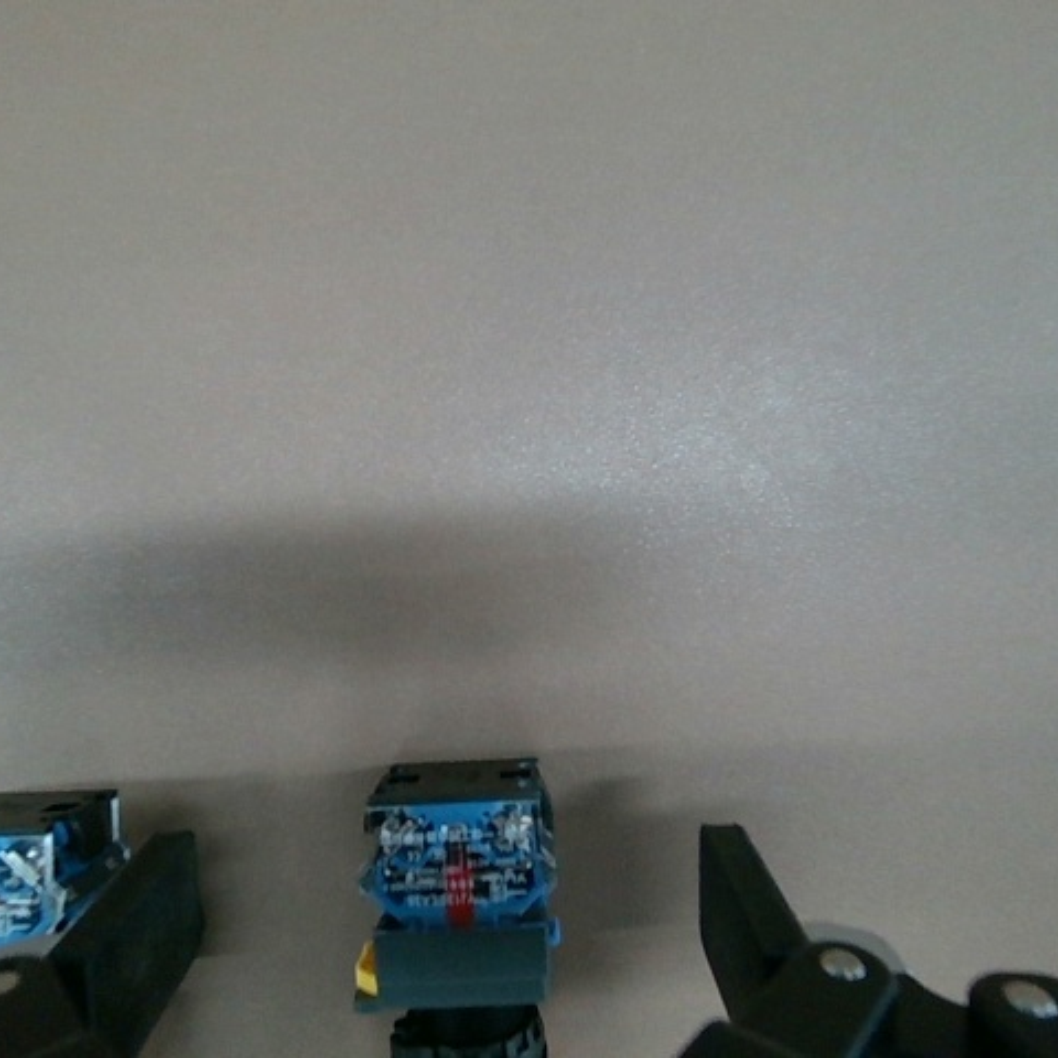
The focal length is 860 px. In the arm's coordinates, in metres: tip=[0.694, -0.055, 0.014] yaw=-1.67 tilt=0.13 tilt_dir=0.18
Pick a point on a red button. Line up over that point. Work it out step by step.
Red button: at (455, 865)
Spot straight below the gripper: (449, 842)
Offset right in the picture ≈ 0.001 m
Offset up in the picture ≈ -0.004 m
Picture right, in the arm's axes = (cos(yaw), sin(yaw)) = (cos(-1.67), sin(-1.67)) = (-0.099, -0.995)
Picture up, in the arm's axes = (-sin(yaw), cos(yaw)) = (0.995, -0.099)
Move = offset right × picture right + offset up × picture up = 0.001 × (-0.099, -0.995) + (-0.004) × (0.995, -0.099) = (-0.004, -0.001) m
Target = tip + move = (0.694, -0.055) + (-0.004, -0.001) = (0.690, -0.056) m
Distance to move = √((-0.004)² + (-0.001)²) = 0.004 m
Lined up already (within 0.02 m)? 0.004 < 0.02, so yes
